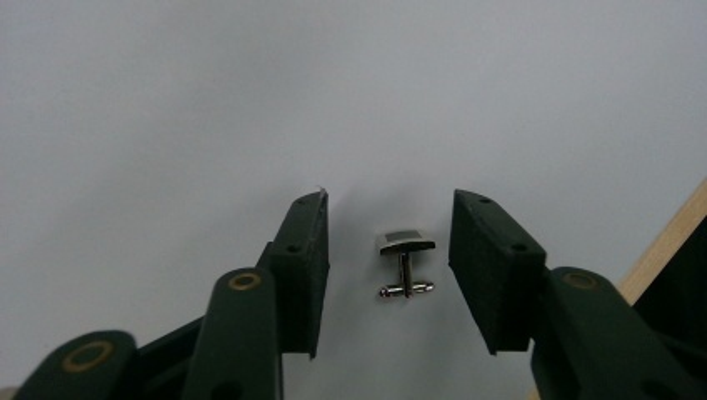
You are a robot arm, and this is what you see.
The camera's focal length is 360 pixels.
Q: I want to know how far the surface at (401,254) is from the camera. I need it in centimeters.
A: Approximately 12.0 cm.
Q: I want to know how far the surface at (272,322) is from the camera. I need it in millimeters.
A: Approximately 59 mm.
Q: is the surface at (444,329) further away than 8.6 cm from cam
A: Yes.
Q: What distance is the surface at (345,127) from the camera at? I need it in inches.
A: Approximately 4.9 in.
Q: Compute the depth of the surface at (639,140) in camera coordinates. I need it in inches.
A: Approximately 4.9 in.
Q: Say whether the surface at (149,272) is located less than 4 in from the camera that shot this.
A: No.
